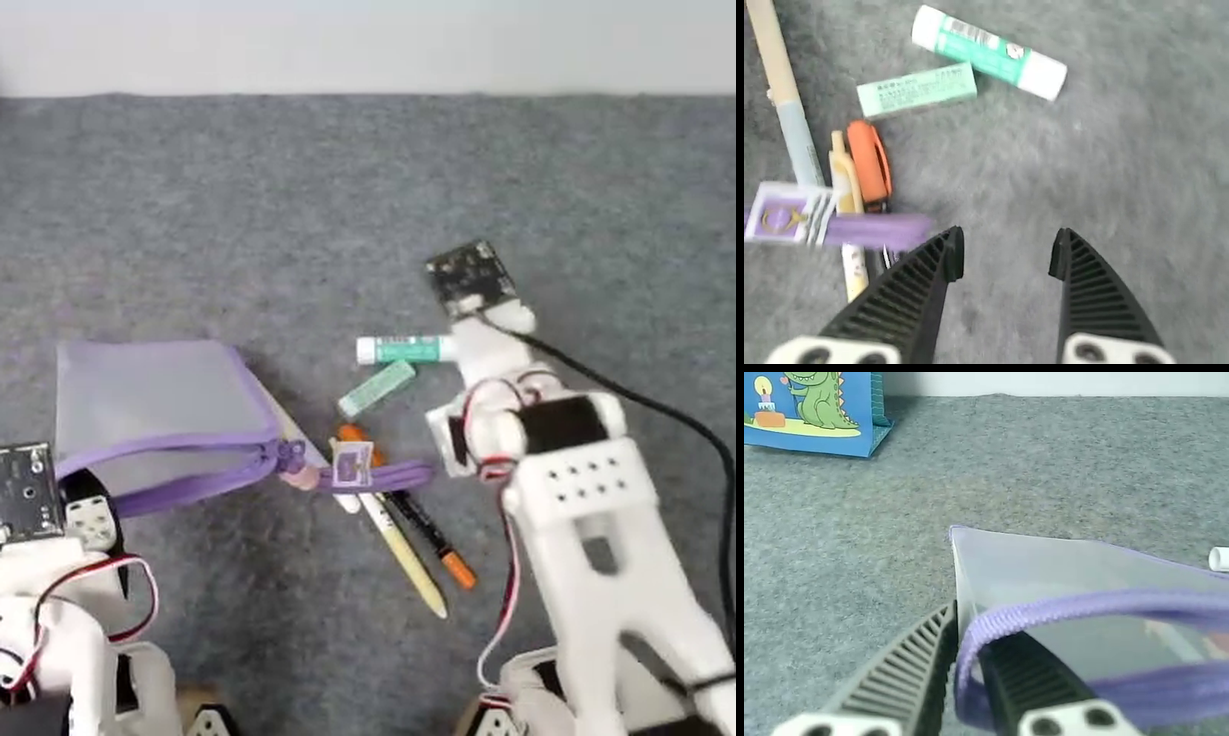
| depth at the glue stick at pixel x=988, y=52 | 0.177 m |
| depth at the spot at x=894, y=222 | 0.171 m |
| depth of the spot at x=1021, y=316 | 0.194 m |
